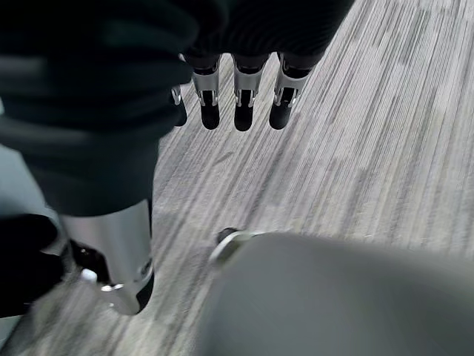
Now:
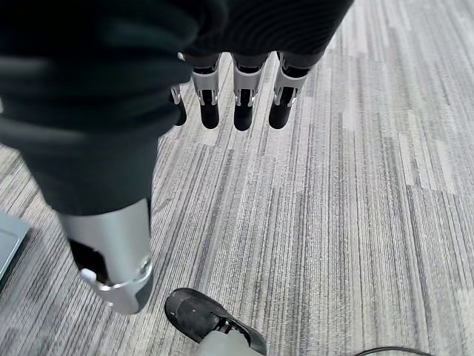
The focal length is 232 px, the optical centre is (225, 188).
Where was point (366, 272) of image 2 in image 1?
hidden
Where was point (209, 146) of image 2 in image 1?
hidden
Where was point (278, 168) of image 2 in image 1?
[347, 139]
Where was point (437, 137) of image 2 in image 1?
out of view
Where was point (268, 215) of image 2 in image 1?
[323, 184]
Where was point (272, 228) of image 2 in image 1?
[324, 197]
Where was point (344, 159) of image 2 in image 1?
[426, 143]
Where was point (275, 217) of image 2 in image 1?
[330, 188]
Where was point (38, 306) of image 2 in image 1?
hidden
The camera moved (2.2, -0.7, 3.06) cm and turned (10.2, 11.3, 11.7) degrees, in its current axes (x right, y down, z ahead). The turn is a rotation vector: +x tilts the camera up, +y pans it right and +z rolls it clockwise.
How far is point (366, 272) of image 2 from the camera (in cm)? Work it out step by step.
In image 1: hidden, so can't triangulate
Estimated depth ≈ 47.3 cm
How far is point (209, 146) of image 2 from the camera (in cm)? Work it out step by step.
In image 1: hidden, so can't triangulate
Estimated depth ≈ 61.7 cm
